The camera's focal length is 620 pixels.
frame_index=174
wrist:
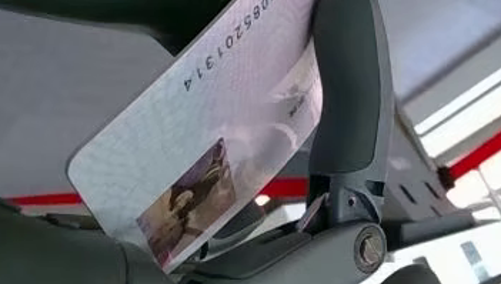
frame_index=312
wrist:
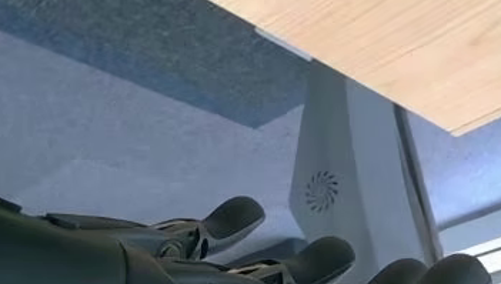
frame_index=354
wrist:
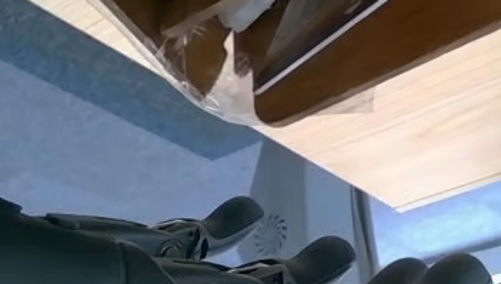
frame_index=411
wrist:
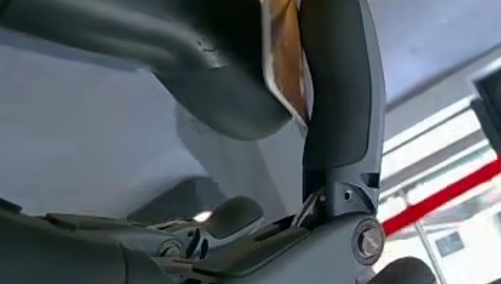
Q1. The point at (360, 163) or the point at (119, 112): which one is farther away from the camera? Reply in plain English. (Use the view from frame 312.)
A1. Looks like the point at (119, 112).

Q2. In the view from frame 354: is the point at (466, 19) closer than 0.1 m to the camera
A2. no

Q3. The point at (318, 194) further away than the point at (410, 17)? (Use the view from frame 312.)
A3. yes

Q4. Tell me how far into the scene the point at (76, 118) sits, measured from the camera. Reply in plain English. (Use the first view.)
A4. Approximately 2.33 m.

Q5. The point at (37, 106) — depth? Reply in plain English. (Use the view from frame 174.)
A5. About 2.17 m.

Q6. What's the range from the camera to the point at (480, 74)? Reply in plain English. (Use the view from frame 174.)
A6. 3.43 m.

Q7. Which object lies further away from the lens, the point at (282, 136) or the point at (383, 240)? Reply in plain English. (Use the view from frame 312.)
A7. The point at (282, 136) sits farther back.

